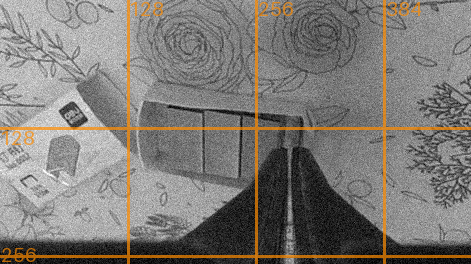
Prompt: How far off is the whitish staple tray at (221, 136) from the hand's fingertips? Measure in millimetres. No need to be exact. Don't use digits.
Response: Twenty-eight millimetres.

